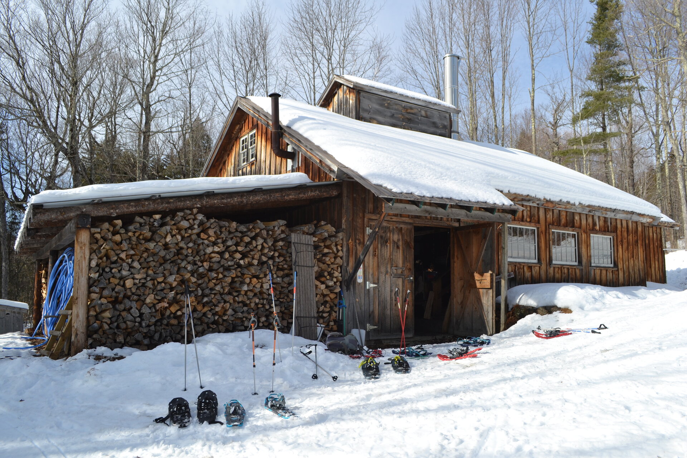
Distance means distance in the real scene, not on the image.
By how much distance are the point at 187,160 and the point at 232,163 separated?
10.5 metres

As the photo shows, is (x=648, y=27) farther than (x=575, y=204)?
Yes

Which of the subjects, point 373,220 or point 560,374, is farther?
point 373,220

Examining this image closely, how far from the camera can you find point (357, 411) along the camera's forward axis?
15.2 feet

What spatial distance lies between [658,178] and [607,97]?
19.3 feet

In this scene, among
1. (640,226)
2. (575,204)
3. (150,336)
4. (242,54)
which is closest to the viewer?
(150,336)

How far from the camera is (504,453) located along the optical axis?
3406 millimetres

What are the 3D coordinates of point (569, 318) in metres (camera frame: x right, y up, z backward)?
(4.59, -1.82, -9.60)

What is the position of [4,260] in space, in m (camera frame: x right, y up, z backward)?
(-14.68, -1.35, -20.44)

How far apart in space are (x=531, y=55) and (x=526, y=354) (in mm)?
24076

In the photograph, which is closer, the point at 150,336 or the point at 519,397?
the point at 519,397

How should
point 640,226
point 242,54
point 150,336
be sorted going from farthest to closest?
point 242,54, point 640,226, point 150,336

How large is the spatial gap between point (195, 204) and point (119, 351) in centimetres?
238

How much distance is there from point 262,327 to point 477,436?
5.04 m

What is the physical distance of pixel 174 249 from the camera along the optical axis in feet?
24.2

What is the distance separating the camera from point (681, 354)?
5441 mm

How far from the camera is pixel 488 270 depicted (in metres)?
9.98

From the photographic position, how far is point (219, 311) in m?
7.70

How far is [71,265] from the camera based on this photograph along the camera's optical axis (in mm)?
7812

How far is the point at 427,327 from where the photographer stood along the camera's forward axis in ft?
41.5

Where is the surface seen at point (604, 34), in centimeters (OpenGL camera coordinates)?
(1543, 1151, -2797)

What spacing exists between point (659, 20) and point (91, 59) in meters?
23.9

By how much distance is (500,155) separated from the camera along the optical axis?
1513 cm
